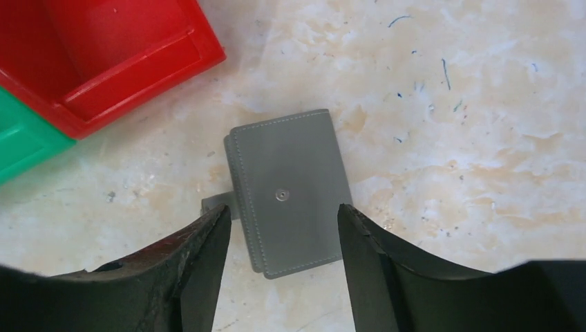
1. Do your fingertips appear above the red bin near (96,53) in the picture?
no
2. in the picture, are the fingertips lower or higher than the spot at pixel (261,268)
higher
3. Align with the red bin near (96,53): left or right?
left
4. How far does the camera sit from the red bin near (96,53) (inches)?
9.1in
